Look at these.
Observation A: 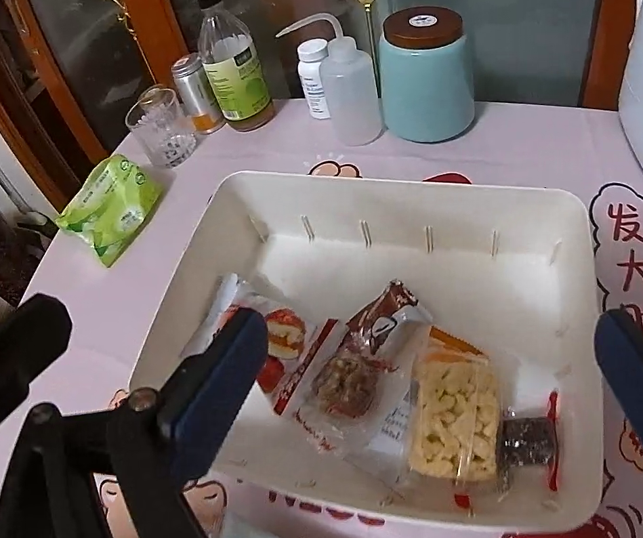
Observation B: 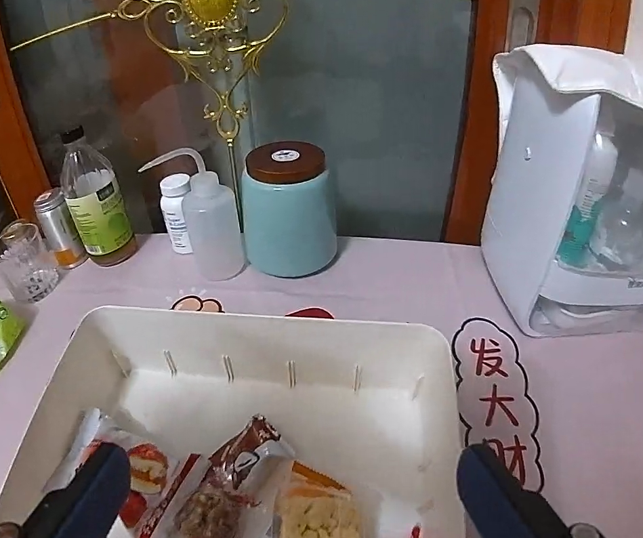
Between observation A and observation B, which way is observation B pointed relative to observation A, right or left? Right
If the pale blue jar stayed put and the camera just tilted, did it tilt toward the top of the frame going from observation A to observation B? Yes
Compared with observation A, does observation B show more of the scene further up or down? Up
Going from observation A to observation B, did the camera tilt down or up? Up
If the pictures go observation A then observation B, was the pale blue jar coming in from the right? Yes
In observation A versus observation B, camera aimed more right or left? Left
